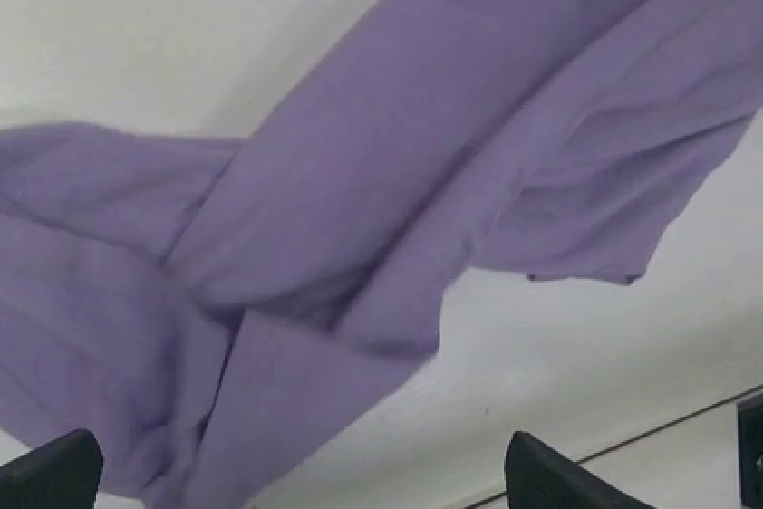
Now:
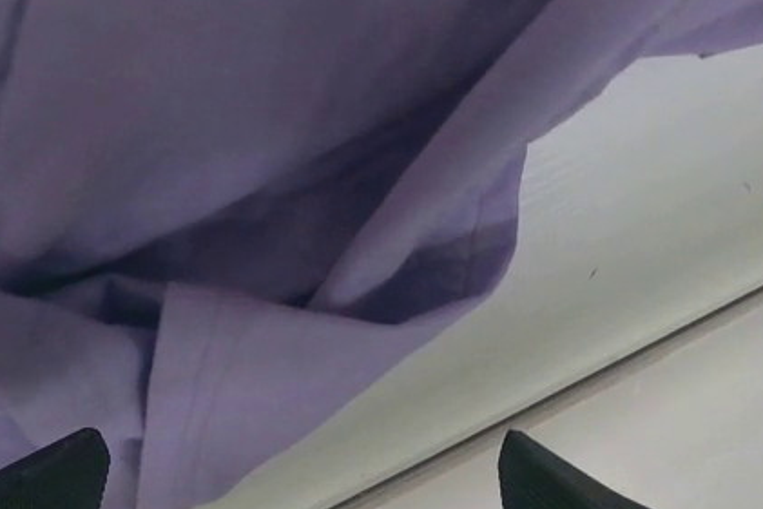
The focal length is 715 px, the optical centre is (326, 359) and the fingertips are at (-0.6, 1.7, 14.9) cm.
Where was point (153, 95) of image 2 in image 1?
[267, 222]
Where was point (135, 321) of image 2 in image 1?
[227, 324]
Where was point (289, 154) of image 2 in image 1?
[318, 268]
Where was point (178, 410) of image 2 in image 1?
[238, 405]
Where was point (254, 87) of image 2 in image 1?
[310, 231]
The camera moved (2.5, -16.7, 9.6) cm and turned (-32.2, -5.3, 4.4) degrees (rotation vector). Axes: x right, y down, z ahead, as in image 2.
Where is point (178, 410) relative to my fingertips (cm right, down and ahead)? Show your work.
In image 1: (238, 405)
Lens distortion: small
Corrected for the turn = (238, 405) rotated by (32.2, 5.3, -4.4) degrees = (286, -23)
Disparity in y = -23 - 410 = -433 px
Pixels from centre = -23 - 359 = -382 px
Depth = (focal length * move down - pixels from centre * move ahead) / disparity = (715 * (-16.7) - (-382) * 9.6) / (-433) = (-11940.5 - (-3667.2)) / (-433) = -8273.3 / (-433) = 19.1 cm
Right of the camera = (x - centre x) * depth / focal length = (178 - 326) * 19.1 / 715 = -4.0 cm
Down from the camera = (y - centre y) * depth / focal length = (410 - 359) * 19.1 / 715 = 1.4 cm
From the fingertips = (right, down, depth) - fingertips = (-4.0, 1.4, 19.1) - (-0.6, 1.7, 14.9) = (-3.4, -0.3, 4.2) cm
Between the fingers? no
